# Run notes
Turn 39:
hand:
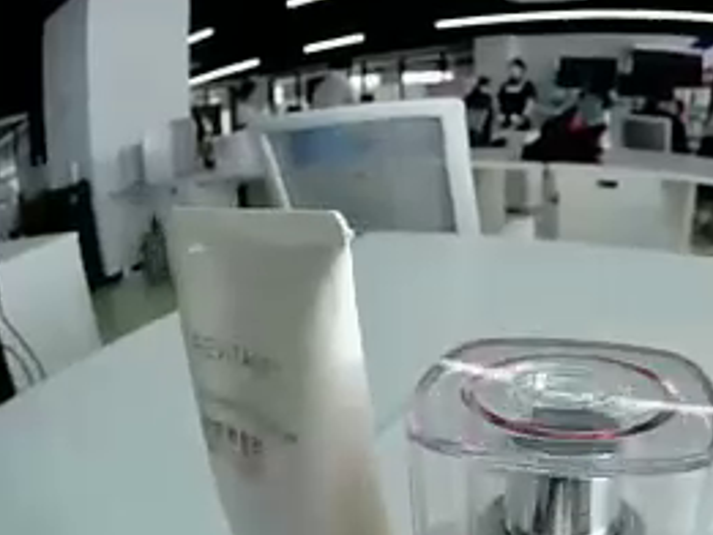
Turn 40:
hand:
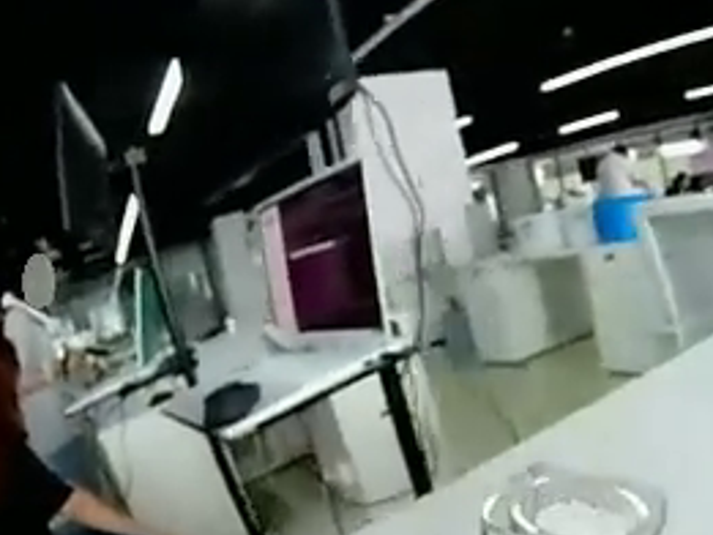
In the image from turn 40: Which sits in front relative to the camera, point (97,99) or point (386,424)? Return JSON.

{"estimate": "point (386,424)"}

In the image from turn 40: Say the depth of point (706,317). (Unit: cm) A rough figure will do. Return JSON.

{"estimate_cm": 108}

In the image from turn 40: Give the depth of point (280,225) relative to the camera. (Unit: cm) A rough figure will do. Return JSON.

{"estimate_cm": 91}

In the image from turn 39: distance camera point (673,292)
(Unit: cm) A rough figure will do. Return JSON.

{"estimate_cm": 58}

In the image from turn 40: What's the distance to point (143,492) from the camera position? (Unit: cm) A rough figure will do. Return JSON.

{"estimate_cm": 159}

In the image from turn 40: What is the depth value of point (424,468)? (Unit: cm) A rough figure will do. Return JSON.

{"estimate_cm": 90}

